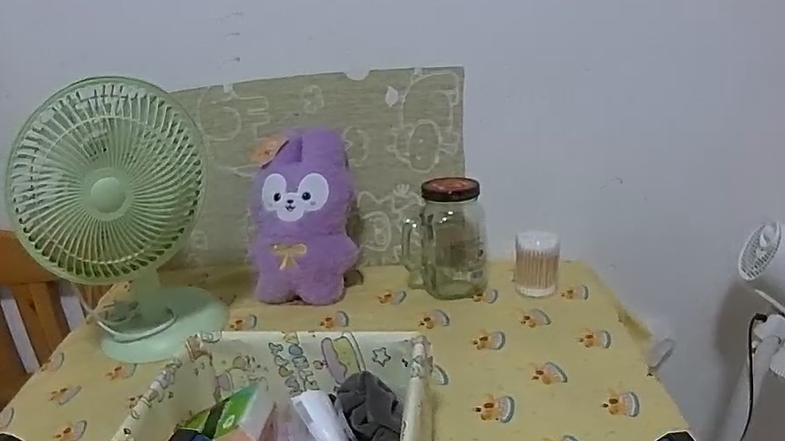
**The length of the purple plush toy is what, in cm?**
22.5

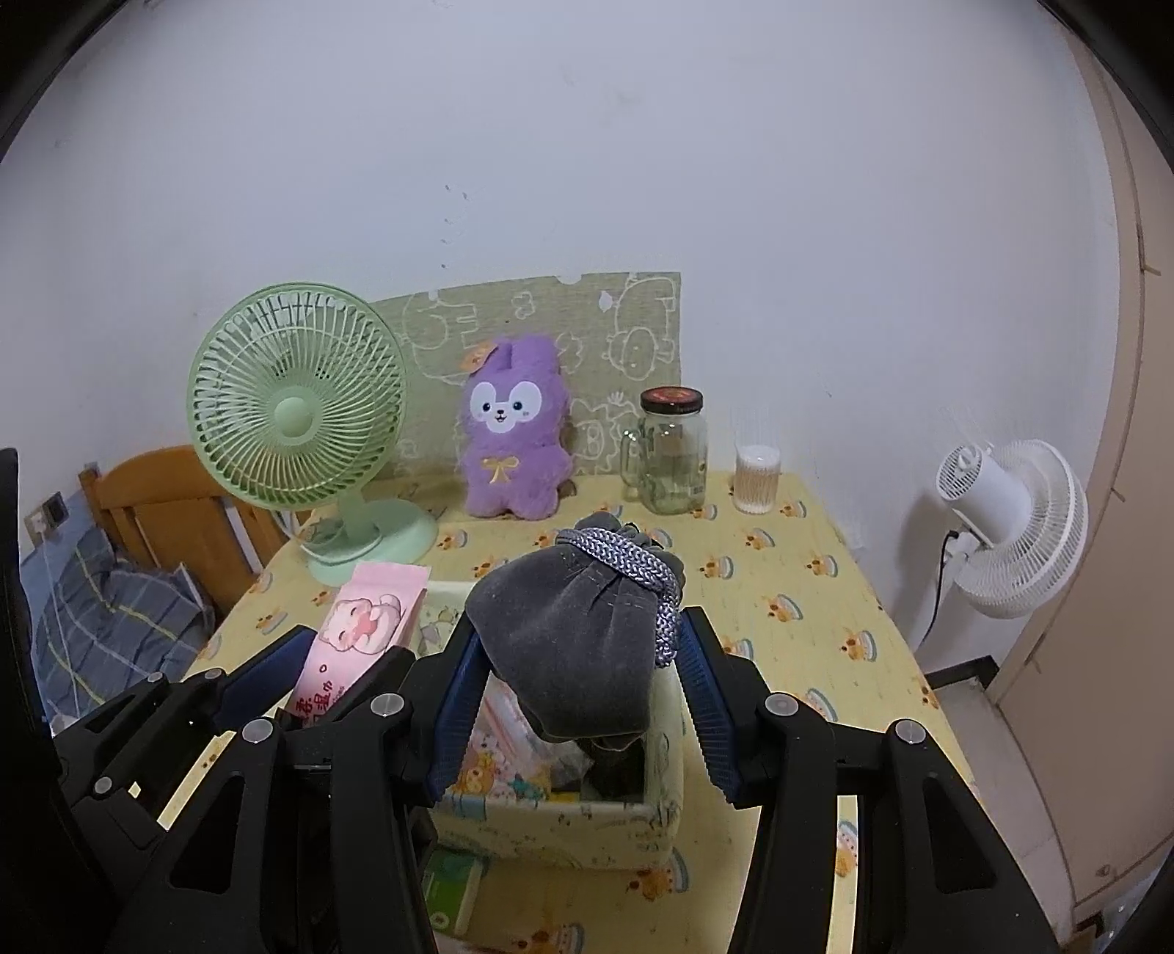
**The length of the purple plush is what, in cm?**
22.3

